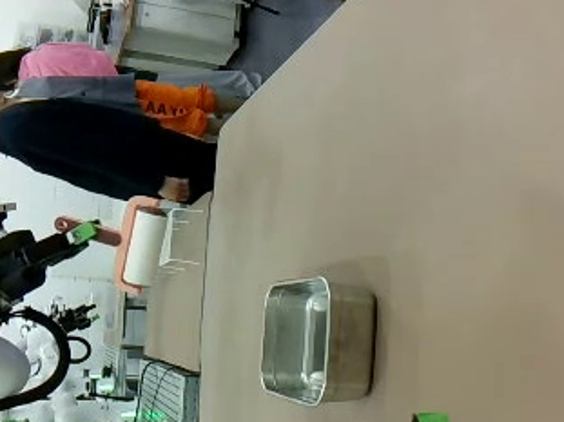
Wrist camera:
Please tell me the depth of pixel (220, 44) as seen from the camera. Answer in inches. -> 192.5
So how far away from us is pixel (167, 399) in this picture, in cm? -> 231.1
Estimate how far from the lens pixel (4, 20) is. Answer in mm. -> 5029
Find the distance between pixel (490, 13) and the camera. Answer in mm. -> 515
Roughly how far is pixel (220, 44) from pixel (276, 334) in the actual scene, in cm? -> 438.2
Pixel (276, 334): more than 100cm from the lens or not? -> no
